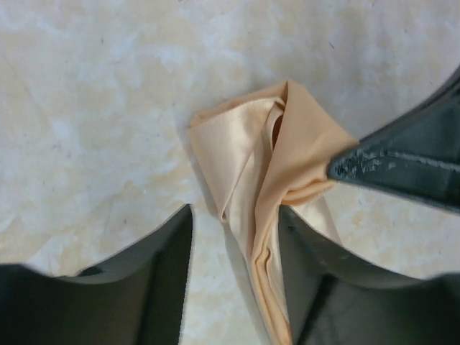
Distance from the fingertips to the cloth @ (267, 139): 0.091 meters.
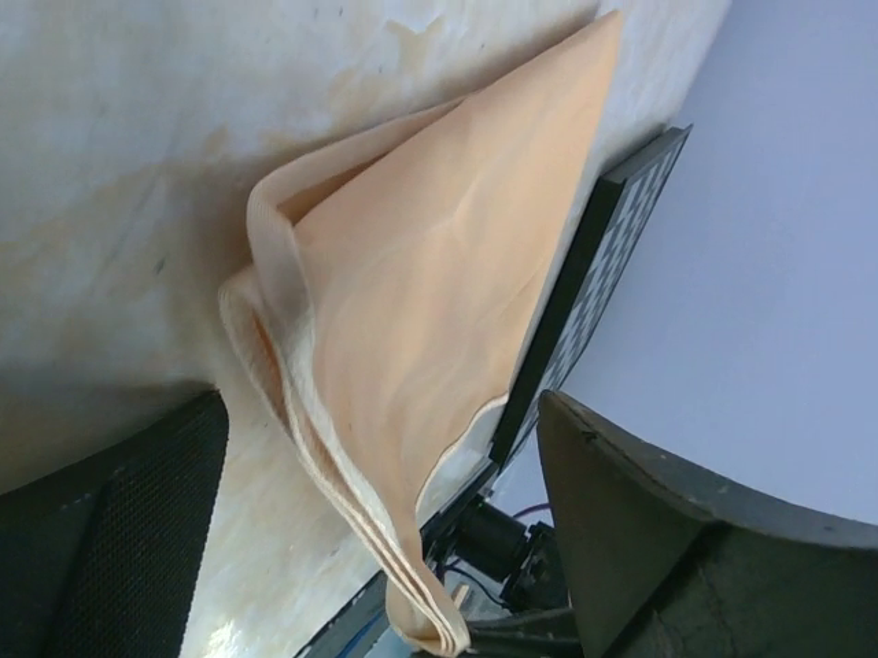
Distance from the fingertips to the cloth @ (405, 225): 0.053 meters.
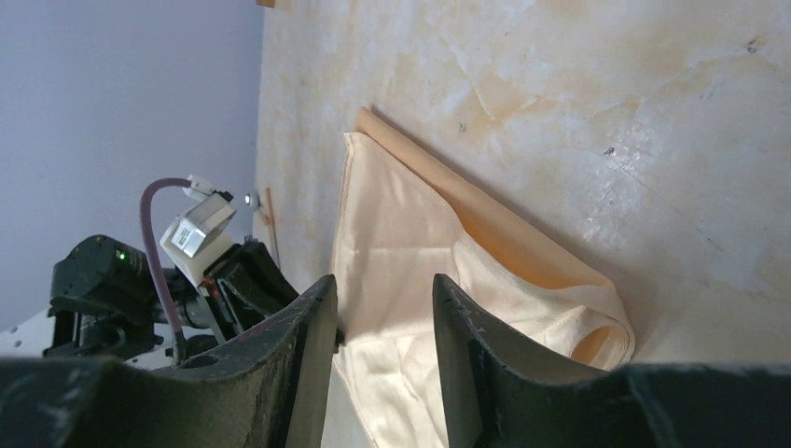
Distance from the fingertips to the cloth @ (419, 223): 0.111 meters.
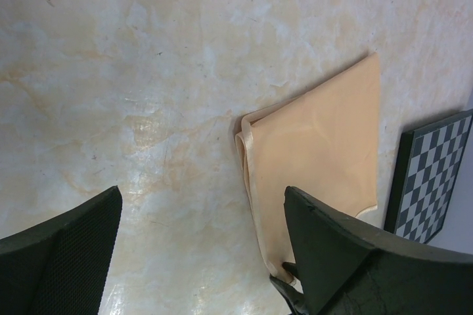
Distance from the fingertips to the cloth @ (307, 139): 0.228 meters.
